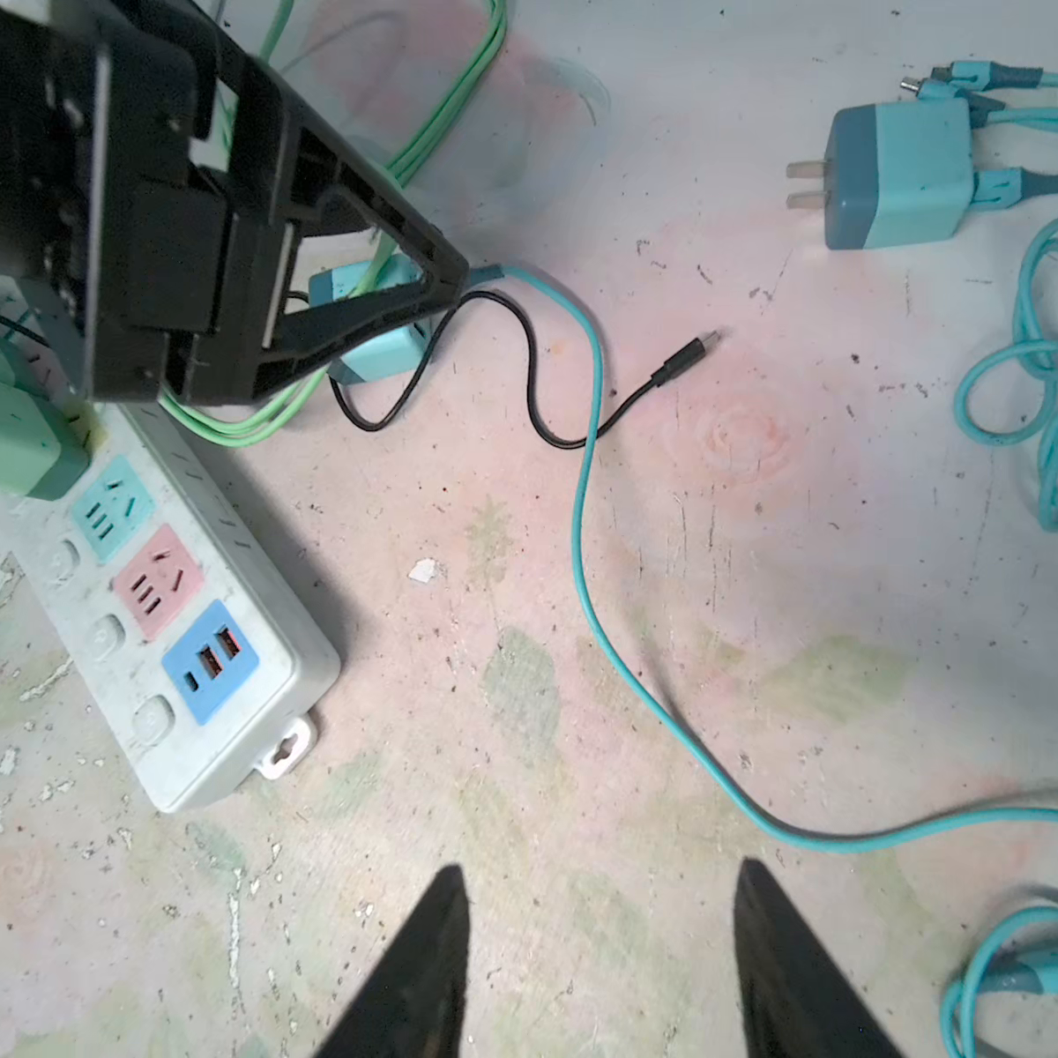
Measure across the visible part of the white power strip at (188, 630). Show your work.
True span: about 15.1 cm
Edges: (92, 462), (273, 777)
Span in pixels = sqrt((273 - 92)^2 + (777 - 462)^2) = 363 px
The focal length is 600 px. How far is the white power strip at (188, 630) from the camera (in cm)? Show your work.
Distance from the camera = focal length * true span / span in pixels = 600 * 15.1 / 363 = 25.0 cm
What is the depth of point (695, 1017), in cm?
20.5
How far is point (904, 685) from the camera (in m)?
0.208
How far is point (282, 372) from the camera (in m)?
0.151
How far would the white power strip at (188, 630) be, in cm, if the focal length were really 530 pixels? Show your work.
Distance from the camera = focal length * true span / span in pixels = 530 * 15.1 / 363 = 22.0 cm
